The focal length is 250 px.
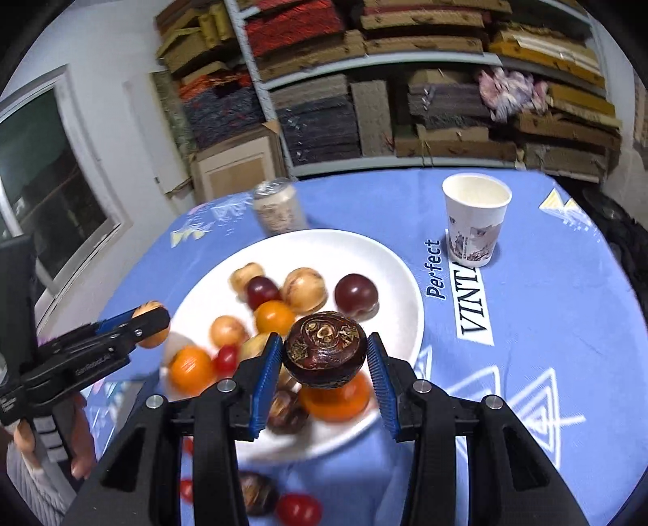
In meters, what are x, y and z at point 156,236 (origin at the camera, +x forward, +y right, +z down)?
(1.209, -0.993, -0.230)

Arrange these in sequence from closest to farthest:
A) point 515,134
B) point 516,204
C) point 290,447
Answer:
point 290,447
point 516,204
point 515,134

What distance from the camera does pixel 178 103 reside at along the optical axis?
111.5 cm

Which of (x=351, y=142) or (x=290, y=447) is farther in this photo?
(x=351, y=142)

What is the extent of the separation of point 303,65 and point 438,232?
1093 mm

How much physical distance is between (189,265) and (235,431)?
1.315 feet

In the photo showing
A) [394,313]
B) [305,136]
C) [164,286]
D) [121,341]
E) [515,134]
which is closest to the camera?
[121,341]

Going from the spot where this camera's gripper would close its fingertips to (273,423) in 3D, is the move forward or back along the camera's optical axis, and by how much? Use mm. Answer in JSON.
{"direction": "forward", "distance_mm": 21}

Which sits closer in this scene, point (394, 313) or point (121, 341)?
point (121, 341)

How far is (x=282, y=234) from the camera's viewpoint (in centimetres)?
31.1

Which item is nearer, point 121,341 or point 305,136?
point 121,341

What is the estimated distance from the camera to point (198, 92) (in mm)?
1077

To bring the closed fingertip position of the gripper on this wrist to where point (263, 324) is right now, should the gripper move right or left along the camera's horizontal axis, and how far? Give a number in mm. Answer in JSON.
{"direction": "left", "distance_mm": 54}

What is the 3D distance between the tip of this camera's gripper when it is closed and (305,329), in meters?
0.021

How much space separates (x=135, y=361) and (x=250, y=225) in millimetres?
301

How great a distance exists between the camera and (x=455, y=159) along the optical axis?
0.973 meters

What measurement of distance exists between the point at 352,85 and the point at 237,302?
3.739 ft

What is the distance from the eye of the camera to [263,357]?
0.097 meters

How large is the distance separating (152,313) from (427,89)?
4.036 feet

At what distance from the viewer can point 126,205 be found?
39.65 inches

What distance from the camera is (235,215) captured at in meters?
0.477

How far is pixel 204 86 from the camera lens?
3.455 feet

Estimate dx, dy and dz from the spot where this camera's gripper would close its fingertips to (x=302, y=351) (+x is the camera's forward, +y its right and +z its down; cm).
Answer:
(-2.0, -1.2, -0.3)

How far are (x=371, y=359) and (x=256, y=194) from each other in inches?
10.69

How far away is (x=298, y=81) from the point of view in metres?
0.946

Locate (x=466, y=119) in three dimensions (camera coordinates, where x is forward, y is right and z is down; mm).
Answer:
(832, 637, -710)

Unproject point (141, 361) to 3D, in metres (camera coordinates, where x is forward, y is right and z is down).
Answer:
(0.257, -0.251, 0.116)
